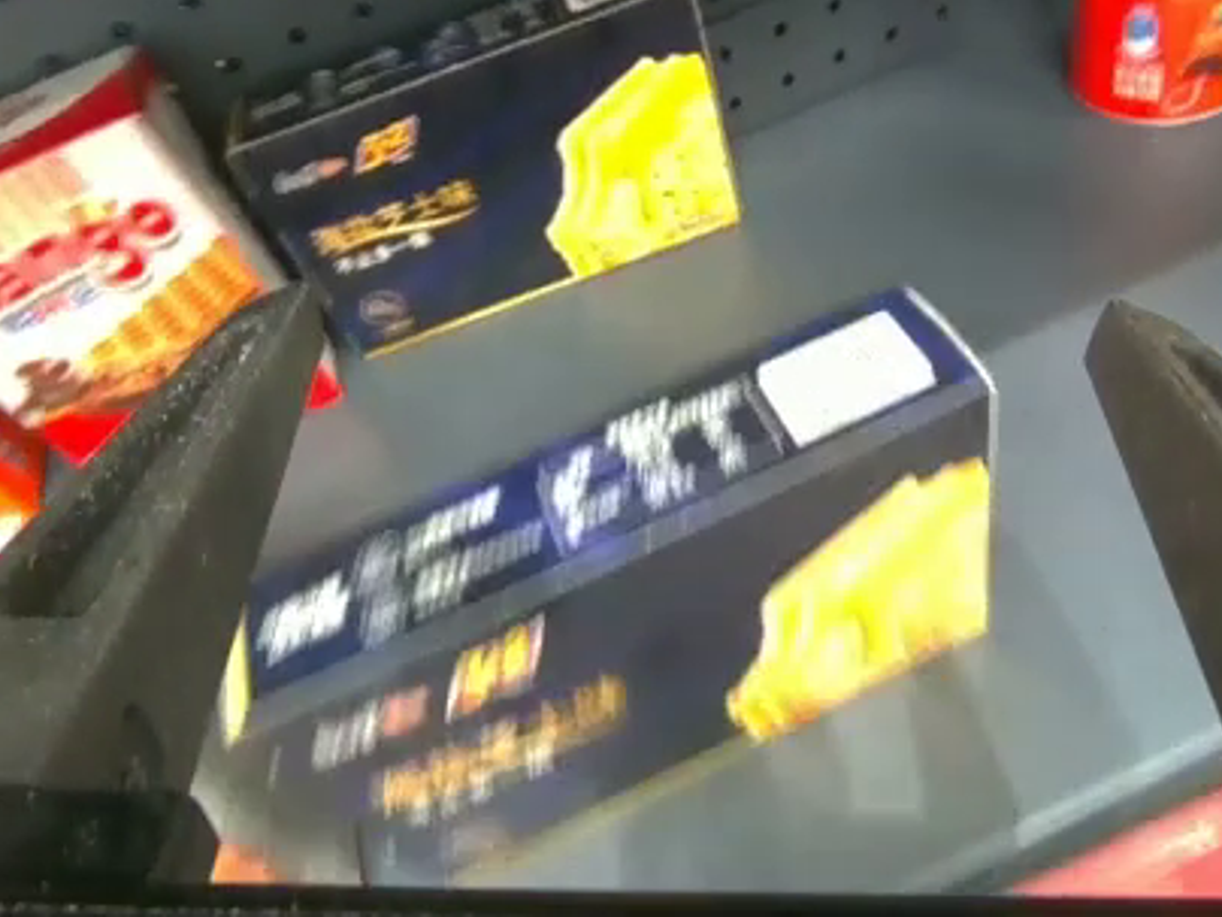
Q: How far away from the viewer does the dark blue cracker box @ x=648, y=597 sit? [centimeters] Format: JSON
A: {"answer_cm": 20.1}
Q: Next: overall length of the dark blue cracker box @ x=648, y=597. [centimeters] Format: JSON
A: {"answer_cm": 17.0}
